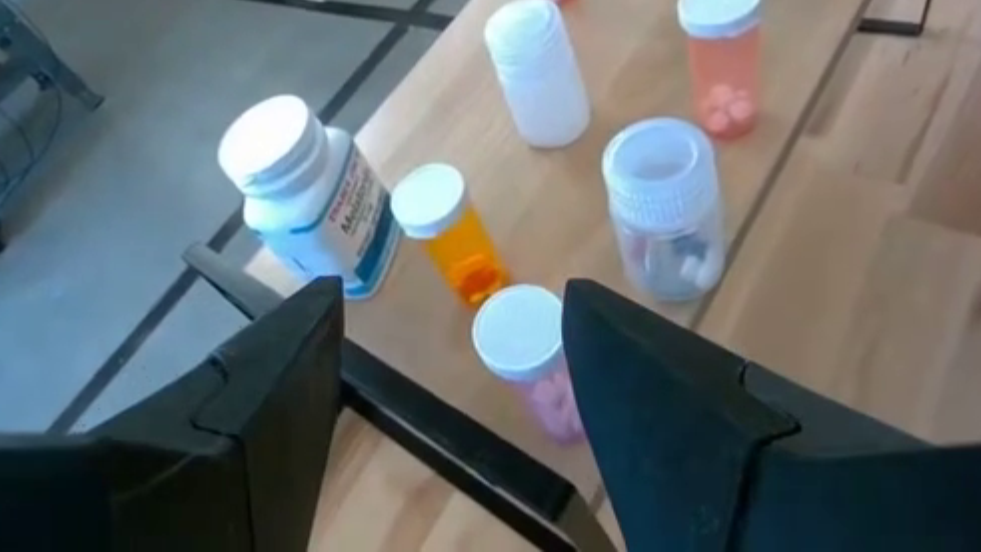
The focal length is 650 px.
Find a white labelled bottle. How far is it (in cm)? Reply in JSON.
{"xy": [528, 41], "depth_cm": 25.4}
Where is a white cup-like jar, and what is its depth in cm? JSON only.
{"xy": [656, 161], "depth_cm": 20.2}
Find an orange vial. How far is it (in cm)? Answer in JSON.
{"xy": [718, 3], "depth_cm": 22.6}
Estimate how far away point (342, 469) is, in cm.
40.2
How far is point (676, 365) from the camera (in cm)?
7.4
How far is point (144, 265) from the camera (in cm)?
203.8
